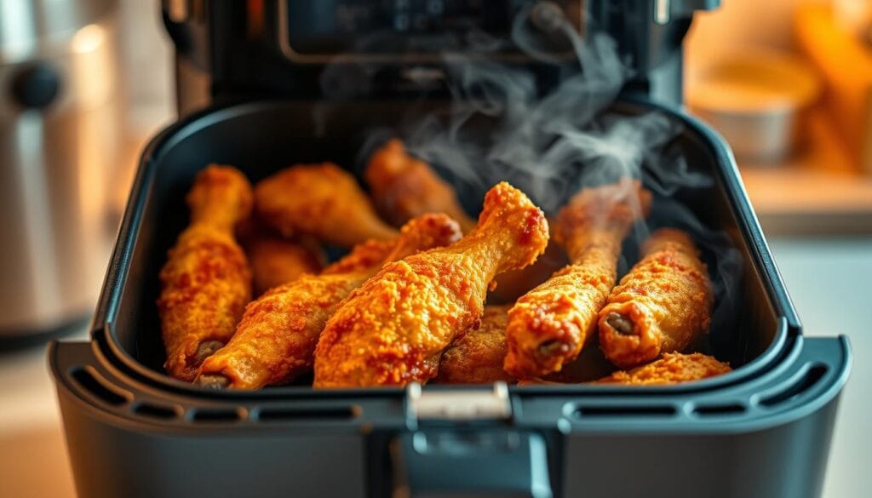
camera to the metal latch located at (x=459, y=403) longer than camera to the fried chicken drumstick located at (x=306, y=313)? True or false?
False

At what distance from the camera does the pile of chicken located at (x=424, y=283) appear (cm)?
60 centimeters

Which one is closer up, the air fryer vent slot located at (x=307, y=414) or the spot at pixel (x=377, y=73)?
The air fryer vent slot located at (x=307, y=414)

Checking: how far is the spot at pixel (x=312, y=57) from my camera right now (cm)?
77 centimeters

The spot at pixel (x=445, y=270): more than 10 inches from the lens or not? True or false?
True

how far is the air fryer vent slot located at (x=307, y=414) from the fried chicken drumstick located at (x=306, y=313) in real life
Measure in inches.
4 inches

